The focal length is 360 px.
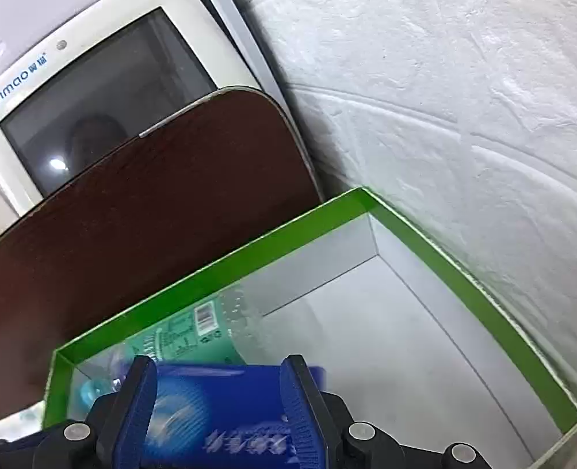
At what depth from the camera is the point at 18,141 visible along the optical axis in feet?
0.688

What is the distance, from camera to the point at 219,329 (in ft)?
0.675

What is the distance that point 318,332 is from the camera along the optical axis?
0.815 feet

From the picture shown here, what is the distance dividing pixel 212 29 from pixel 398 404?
0.942ft

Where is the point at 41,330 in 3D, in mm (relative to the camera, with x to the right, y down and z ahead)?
(-198, 75, 227)

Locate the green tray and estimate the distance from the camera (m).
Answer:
[467,290], 0.162 m

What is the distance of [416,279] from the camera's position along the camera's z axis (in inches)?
9.02

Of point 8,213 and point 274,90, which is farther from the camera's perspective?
point 8,213

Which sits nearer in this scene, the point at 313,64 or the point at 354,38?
the point at 354,38

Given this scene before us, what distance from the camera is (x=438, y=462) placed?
0.227ft

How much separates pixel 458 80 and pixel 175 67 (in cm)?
20.3

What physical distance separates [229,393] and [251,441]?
25 millimetres

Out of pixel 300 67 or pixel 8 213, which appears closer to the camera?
pixel 300 67

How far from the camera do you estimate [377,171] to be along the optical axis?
218mm

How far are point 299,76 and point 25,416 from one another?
400 millimetres

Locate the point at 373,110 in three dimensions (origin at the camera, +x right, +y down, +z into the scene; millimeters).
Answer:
(48, -67, 180)

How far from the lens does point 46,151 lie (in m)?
0.220

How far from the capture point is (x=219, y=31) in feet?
0.780

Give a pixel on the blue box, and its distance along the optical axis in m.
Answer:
(228, 420), 0.141 m
